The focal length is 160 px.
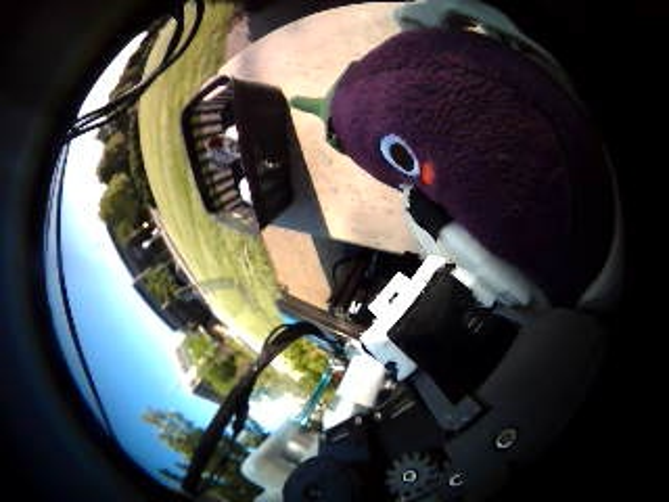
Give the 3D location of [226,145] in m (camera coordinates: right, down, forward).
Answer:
(-0.259, -0.251, 0.298)

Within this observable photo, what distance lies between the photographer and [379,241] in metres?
0.380

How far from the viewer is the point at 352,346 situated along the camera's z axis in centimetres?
34.5

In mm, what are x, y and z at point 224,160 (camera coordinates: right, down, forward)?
(-301, -245, 352)

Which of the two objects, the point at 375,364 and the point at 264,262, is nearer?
the point at 375,364

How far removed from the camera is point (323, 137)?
28.7cm

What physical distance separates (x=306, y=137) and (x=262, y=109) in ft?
0.360

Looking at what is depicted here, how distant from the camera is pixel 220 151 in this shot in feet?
1.058

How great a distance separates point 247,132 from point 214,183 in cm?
31.2

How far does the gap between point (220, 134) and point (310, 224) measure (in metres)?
0.362

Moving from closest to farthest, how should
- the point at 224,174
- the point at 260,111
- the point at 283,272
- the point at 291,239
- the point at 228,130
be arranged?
the point at 260,111
the point at 228,130
the point at 224,174
the point at 291,239
the point at 283,272

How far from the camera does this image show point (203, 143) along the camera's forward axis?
333 millimetres

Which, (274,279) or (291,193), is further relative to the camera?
(274,279)

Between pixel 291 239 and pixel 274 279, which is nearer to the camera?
pixel 291 239

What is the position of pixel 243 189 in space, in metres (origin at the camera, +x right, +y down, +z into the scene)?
(-0.236, -0.155, 0.372)

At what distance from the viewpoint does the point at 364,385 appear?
0.942 feet

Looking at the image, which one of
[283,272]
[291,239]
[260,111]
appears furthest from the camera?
[283,272]

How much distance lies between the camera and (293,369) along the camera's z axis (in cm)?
164.4

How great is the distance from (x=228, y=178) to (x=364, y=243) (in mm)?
500

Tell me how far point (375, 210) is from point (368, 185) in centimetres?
5.7

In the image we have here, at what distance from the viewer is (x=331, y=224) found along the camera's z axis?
0.419 meters

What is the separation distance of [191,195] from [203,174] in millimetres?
2786

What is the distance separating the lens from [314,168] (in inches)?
13.33
